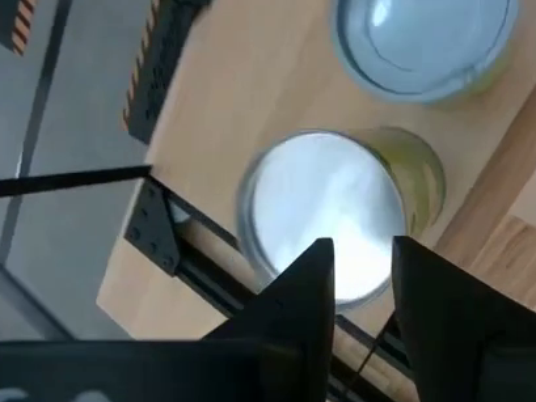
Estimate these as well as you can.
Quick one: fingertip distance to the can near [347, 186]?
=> roughly 3.1 centimeters
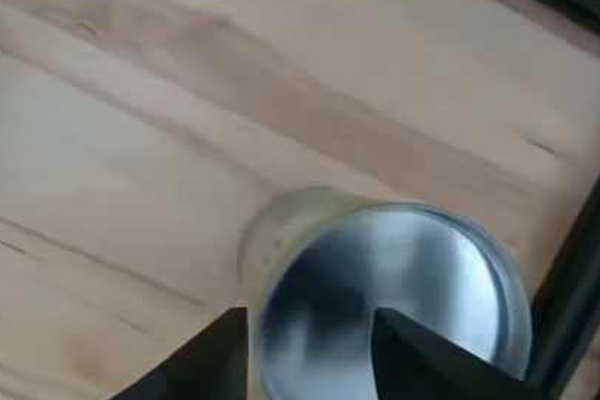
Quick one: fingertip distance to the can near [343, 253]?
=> roughly 1.9 centimeters
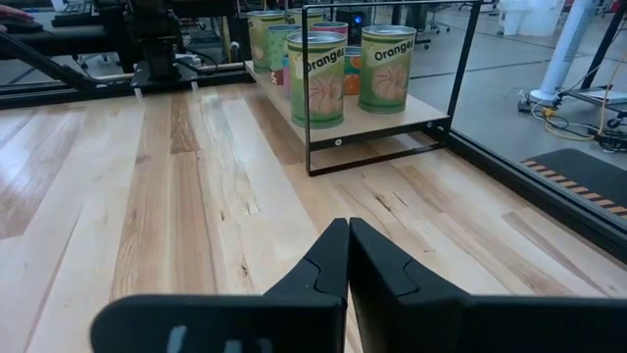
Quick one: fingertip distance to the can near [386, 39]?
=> roughly 33.9 centimeters
